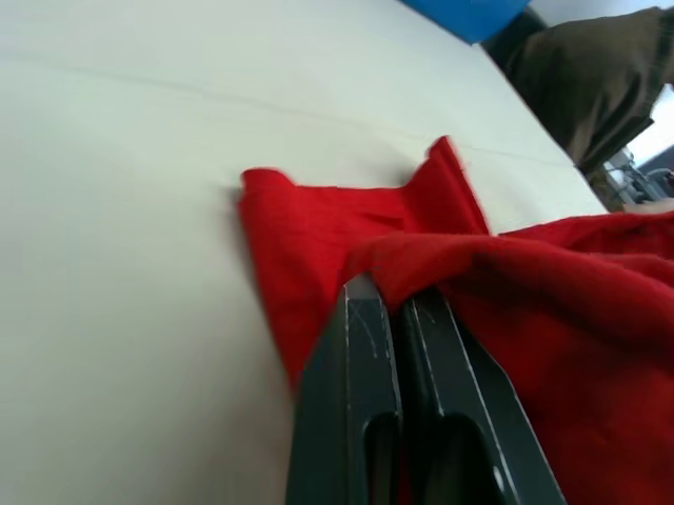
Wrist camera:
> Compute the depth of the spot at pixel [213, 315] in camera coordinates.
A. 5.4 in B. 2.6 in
A
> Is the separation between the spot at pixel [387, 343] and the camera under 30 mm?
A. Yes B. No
B
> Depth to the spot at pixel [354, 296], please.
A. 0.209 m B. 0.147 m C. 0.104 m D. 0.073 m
D
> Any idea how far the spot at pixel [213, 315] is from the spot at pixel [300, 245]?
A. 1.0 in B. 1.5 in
B
